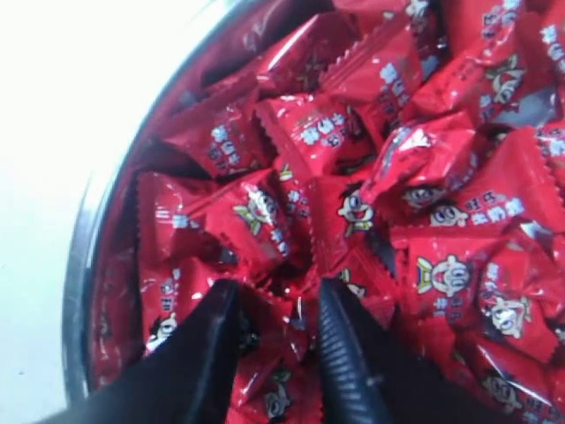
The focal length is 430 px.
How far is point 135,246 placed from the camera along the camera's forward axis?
0.14 metres

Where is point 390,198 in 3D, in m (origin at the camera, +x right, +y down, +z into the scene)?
(0.031, 0.001, 0.123)

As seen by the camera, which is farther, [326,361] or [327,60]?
[327,60]

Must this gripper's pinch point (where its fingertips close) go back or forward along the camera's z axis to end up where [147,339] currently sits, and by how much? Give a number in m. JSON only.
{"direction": "forward", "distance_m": 0.019}

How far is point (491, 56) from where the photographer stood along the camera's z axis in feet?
0.38

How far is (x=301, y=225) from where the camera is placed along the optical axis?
138mm

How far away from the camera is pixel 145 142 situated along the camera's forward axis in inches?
4.97

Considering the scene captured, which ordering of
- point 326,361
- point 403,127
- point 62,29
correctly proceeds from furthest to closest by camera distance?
point 62,29 → point 403,127 → point 326,361

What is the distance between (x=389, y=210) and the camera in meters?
0.12

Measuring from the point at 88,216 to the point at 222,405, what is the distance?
0.220 ft

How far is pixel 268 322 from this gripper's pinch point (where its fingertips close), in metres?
0.01

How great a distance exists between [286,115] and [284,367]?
0.07 metres

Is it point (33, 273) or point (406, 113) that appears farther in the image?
point (33, 273)

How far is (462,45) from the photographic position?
125mm

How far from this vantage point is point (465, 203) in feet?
0.41

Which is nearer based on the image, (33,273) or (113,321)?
(113,321)

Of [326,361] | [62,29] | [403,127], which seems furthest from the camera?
[62,29]

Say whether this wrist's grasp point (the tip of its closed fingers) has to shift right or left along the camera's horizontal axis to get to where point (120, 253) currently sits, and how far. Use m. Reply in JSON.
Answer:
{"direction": "left", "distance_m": 0.049}

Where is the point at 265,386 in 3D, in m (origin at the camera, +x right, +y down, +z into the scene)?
(-0.005, 0.058, 0.132)

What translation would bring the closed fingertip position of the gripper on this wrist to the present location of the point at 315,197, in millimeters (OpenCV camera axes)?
(10, -31, 2)

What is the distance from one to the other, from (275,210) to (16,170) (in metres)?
0.12

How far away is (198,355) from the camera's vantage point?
0.08 m

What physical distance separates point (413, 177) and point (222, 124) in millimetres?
56

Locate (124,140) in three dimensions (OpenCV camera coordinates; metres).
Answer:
(-0.045, -0.015, 0.125)

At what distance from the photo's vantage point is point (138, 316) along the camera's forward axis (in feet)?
0.47

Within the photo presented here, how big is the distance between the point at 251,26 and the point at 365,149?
0.168 feet

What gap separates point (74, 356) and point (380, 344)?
93mm
